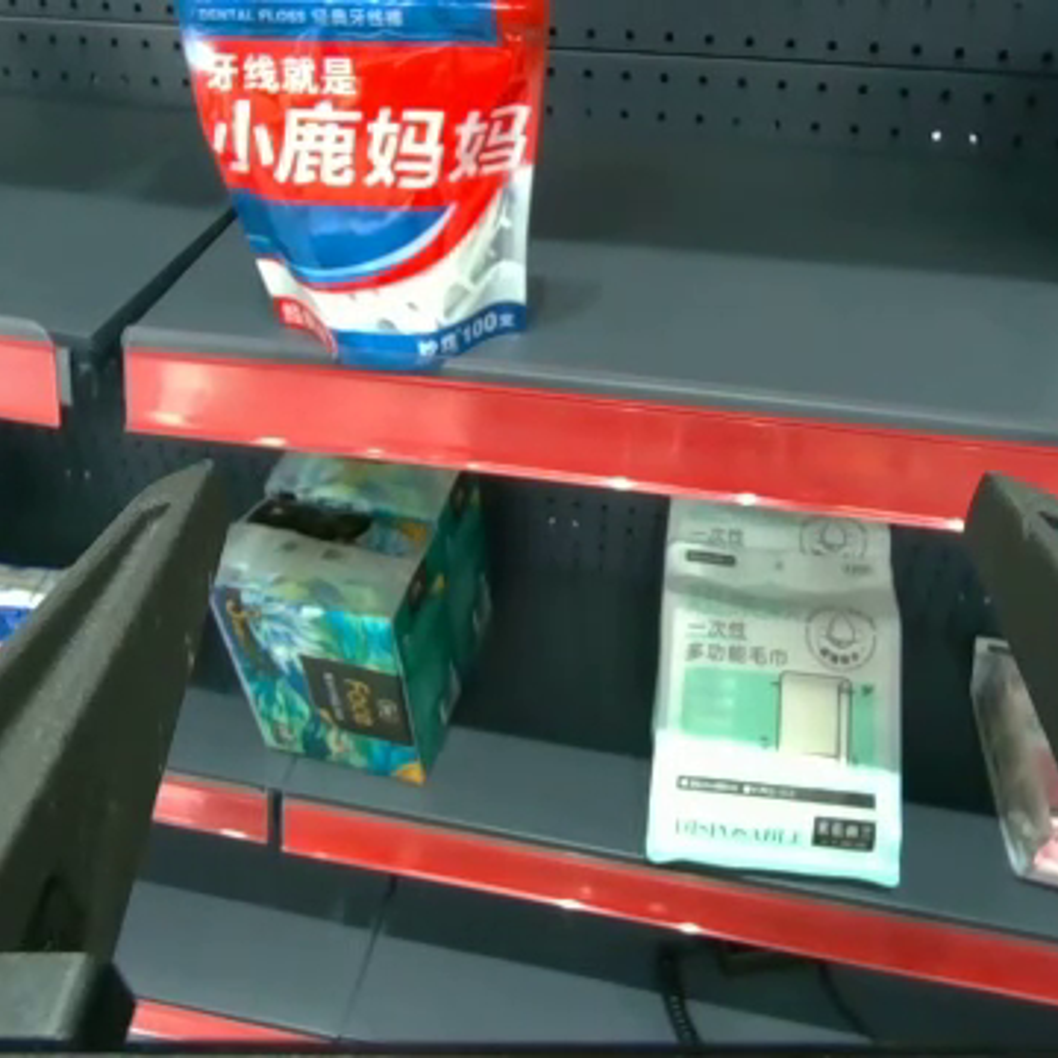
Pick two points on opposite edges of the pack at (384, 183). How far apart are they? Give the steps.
True span ~ 13.4 cm
Edge pixels: (227, 183), (530, 183)
Apparent span = 530 - 227 = 303 px
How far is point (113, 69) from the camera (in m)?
0.703
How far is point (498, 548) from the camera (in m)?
0.918
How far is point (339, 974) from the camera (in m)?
1.092
